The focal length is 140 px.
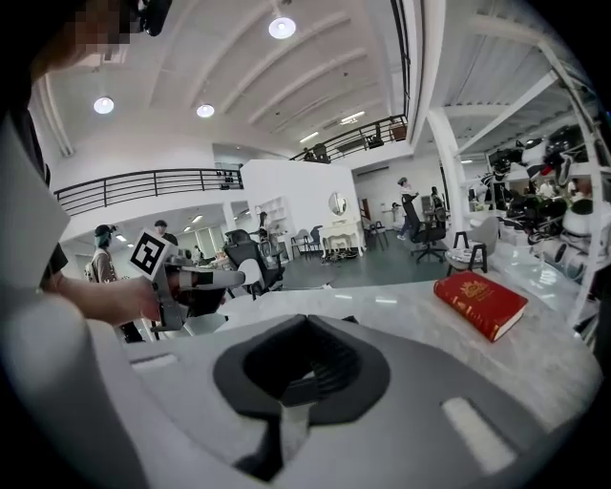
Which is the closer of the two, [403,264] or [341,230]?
[403,264]

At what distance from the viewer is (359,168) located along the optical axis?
448.6 centimetres

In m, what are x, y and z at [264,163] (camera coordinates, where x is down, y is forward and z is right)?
(-2.690, 4.422, -1.363)

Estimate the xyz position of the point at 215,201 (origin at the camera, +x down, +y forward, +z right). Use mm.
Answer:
(-1461, 4506, -3168)

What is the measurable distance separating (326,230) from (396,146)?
11.406 ft

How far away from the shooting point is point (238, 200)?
5.196m

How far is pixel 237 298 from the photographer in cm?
149.4

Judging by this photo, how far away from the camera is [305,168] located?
12.273 ft

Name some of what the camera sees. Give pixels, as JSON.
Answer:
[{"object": "black box", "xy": [348, 318]}]

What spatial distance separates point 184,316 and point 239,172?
6.735 metres

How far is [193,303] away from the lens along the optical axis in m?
0.201

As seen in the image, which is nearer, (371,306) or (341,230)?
(371,306)

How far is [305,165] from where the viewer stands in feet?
12.181

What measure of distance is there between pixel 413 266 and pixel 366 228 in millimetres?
1473

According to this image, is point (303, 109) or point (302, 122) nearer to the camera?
point (303, 109)

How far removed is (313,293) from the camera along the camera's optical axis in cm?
67.2

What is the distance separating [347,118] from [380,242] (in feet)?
22.759

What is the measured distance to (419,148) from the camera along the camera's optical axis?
9.825 ft
